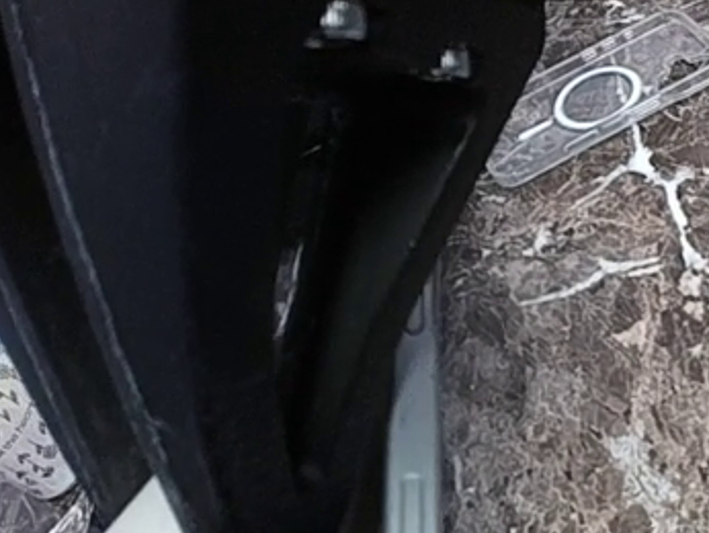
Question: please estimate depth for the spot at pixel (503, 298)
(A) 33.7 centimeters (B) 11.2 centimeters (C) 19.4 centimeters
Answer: (A) 33.7 centimeters

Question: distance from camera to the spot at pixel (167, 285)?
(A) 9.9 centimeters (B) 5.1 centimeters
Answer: (B) 5.1 centimeters

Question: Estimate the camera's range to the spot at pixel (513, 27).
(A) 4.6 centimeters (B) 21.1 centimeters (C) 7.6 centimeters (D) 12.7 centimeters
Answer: (C) 7.6 centimeters

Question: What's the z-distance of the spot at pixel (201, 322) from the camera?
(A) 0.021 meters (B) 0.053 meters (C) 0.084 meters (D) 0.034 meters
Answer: (B) 0.053 meters

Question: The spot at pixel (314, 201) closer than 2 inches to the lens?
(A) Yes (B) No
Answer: (B) No

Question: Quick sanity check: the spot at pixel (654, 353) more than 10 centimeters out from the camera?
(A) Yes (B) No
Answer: (A) Yes

